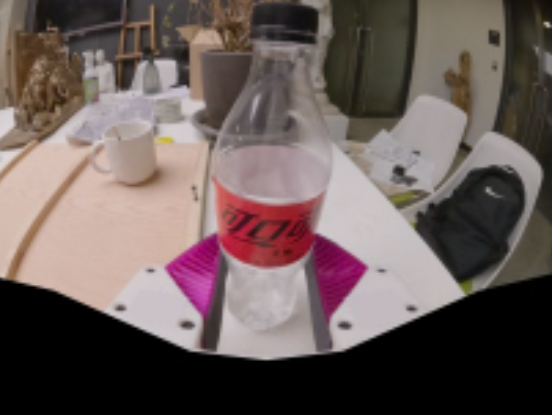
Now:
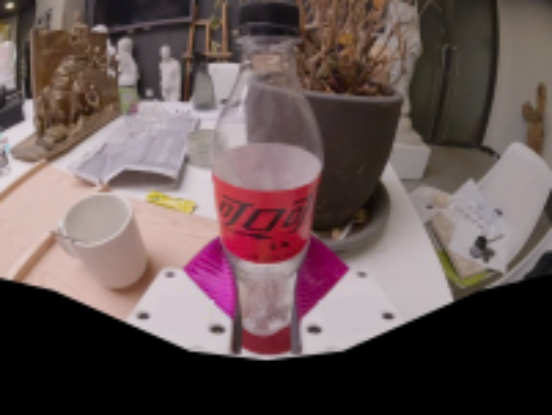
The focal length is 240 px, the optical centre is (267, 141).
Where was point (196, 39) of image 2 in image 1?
[126, 41]
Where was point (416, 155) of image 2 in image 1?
[335, 123]
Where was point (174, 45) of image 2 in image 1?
[107, 48]
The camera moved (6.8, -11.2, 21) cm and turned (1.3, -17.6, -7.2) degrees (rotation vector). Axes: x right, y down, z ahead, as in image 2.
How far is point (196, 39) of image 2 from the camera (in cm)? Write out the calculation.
In image 1: (126, 41)
Lens distortion: too large to triangulate
Depth by eye ≈ 225.0 cm
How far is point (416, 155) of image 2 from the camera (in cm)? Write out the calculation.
In image 1: (335, 123)
Lens distortion: too large to triangulate
Depth by eye ≈ 179.0 cm
